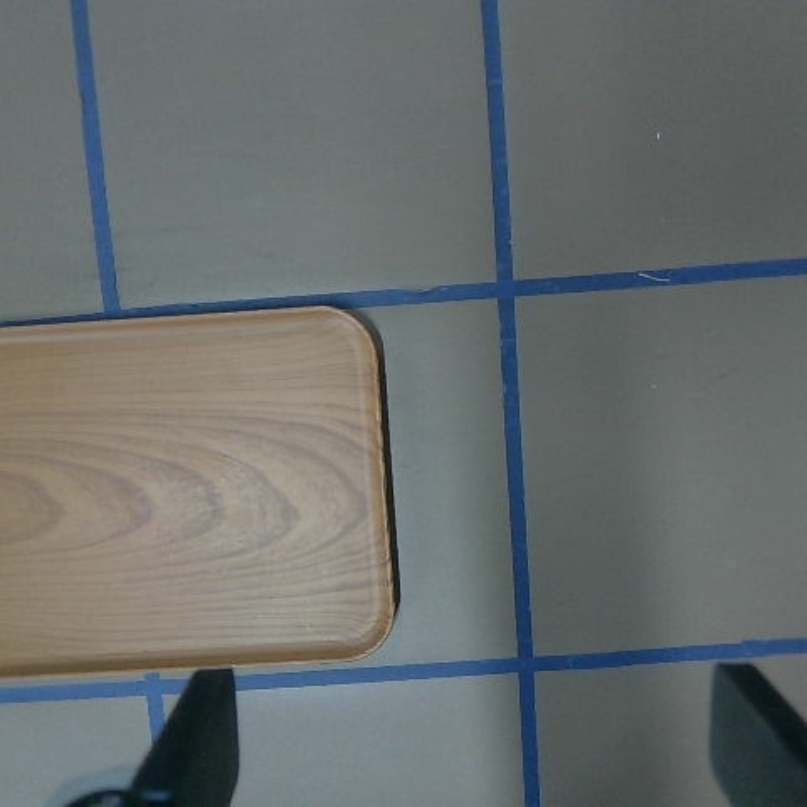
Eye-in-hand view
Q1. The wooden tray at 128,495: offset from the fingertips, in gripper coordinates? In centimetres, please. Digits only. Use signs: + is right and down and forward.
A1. (-19.3, 3.7, 33.2)

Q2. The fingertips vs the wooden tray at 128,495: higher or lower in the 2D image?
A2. Lower.

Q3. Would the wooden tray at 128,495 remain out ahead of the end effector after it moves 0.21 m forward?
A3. Yep.

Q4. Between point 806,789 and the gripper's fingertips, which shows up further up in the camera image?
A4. The gripper's fingertips.

